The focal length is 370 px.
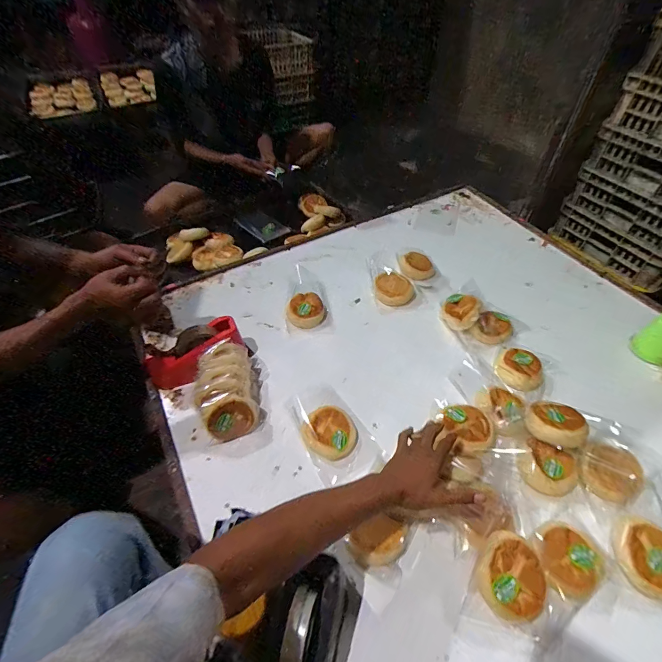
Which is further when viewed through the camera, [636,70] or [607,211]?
[607,211]

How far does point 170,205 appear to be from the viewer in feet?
4.121

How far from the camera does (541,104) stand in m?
1.259

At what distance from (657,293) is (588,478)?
0.870 meters

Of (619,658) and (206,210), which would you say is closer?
(619,658)

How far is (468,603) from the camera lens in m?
0.525

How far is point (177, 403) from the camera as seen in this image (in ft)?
2.561

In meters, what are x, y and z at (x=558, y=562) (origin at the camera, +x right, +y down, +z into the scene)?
(0.331, 0.337, 0.534)

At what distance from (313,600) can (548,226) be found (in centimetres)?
144.6

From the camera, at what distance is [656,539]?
54.6 cm

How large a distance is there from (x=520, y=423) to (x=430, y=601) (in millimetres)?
336

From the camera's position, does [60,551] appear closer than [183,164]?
Yes

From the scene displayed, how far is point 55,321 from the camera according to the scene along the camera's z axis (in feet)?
2.019

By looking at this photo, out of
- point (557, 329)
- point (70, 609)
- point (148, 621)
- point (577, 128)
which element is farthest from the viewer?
point (577, 128)

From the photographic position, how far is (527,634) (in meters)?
0.499

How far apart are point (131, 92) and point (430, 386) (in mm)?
2361

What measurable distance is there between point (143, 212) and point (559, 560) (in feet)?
4.372

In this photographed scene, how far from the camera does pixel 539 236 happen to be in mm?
1130

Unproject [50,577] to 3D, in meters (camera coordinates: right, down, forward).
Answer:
(-0.284, 0.249, 0.371)

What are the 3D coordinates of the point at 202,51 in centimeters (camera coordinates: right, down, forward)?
(-41.0, -89.1, 116.3)

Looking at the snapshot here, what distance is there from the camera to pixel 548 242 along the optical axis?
1117mm

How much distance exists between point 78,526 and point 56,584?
0.054m

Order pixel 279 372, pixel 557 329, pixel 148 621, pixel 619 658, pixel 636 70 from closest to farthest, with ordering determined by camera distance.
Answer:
pixel 148 621, pixel 619 658, pixel 279 372, pixel 557 329, pixel 636 70
